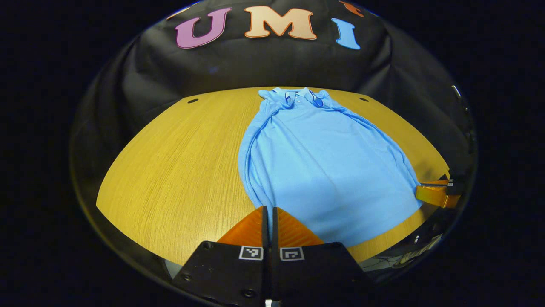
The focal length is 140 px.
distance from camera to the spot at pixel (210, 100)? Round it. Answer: 46 centimetres
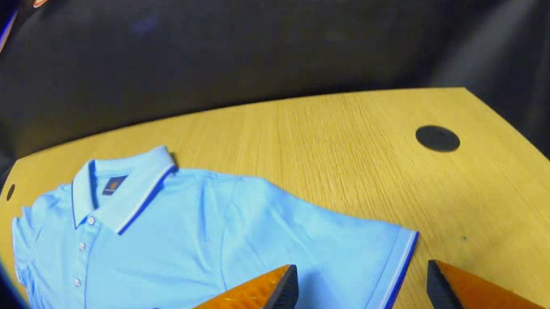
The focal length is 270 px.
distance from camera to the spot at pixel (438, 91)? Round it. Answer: 34 centimetres
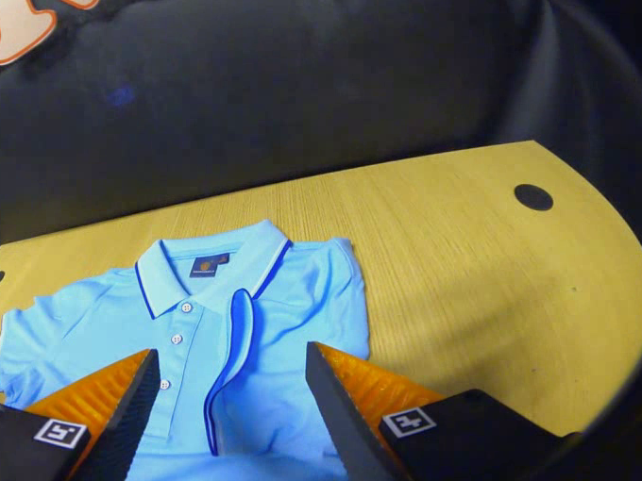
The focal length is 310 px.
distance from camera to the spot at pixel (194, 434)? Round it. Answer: 15 centimetres
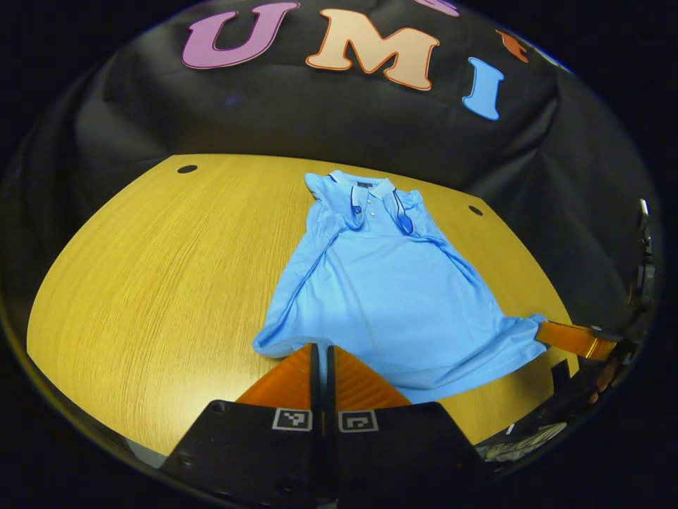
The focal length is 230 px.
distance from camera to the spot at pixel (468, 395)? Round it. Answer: 18 centimetres
